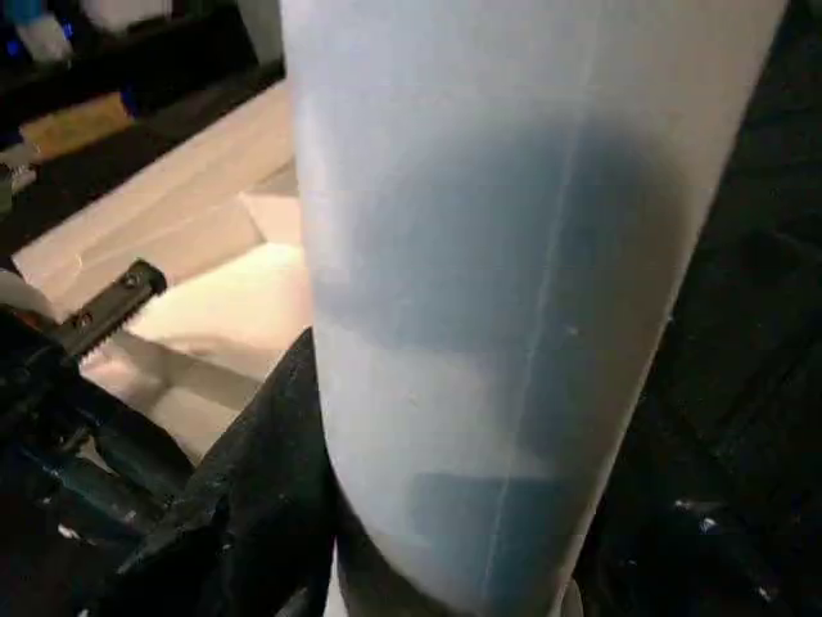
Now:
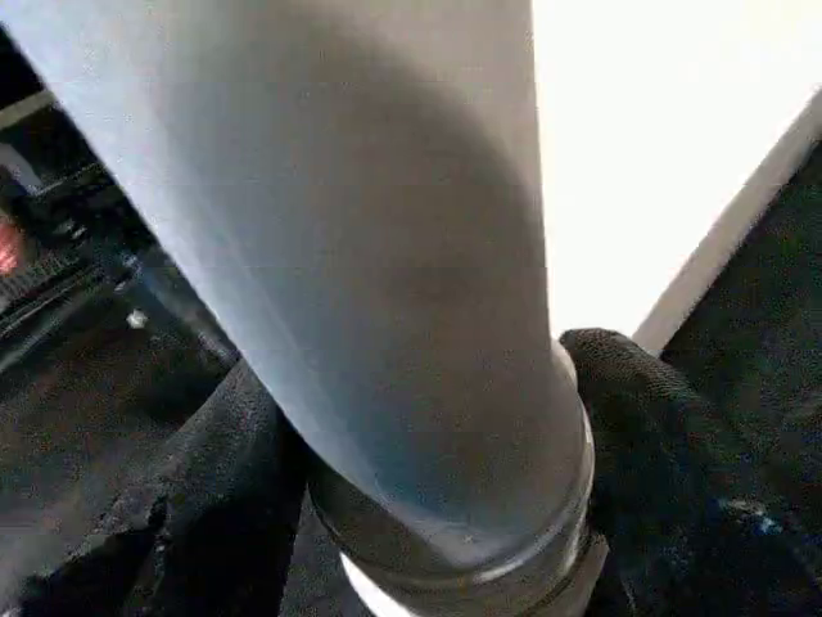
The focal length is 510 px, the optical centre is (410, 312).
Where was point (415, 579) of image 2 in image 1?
out of view
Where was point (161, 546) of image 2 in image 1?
on the gripper
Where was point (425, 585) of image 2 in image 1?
out of view
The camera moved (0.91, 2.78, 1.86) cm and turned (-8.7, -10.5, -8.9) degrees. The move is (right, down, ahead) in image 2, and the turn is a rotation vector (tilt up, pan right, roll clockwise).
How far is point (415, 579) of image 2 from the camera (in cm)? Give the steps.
Same point in image 1: out of view, so can't triangulate
Depth by eye: about 7.7 cm
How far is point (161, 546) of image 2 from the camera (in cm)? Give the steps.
Same point in image 1: it moves with the camera, so can't triangulate
Depth by eye: about 5.5 cm
